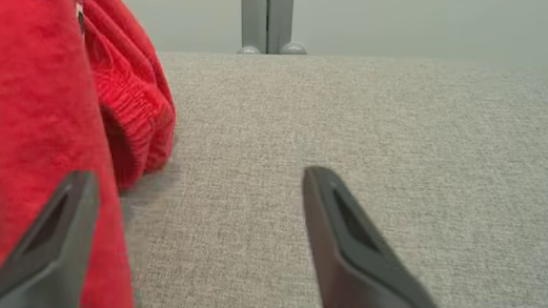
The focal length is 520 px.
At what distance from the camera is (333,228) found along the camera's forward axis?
9.4 centimetres

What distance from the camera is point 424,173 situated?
11.46 inches

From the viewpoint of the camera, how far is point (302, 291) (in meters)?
0.222

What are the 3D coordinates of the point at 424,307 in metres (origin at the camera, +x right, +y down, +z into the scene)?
(0.021, 0.022, 0.079)

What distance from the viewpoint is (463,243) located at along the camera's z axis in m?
0.252

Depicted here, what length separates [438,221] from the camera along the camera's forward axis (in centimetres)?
26.3

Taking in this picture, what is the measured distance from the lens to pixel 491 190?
0.285 m

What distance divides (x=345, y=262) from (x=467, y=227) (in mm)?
191

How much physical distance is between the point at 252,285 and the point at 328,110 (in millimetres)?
152

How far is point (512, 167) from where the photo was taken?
304 mm

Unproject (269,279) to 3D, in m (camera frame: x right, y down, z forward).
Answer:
(-0.002, 0.053, 0.225)

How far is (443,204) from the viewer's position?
0.894 feet

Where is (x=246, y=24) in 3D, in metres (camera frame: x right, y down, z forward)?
(-0.037, -0.177, 0.712)

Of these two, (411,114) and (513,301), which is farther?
(411,114)

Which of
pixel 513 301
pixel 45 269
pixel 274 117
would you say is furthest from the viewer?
pixel 274 117

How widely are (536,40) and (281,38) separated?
1.057 feet

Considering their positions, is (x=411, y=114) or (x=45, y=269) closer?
(x=45, y=269)

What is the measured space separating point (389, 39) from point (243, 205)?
0.532 metres

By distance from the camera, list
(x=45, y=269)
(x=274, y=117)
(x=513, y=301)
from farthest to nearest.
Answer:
(x=274, y=117) → (x=513, y=301) → (x=45, y=269)

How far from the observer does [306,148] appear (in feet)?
0.992

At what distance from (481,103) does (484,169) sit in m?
0.081

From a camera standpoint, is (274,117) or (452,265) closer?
(452,265)

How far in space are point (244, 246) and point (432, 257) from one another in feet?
0.269
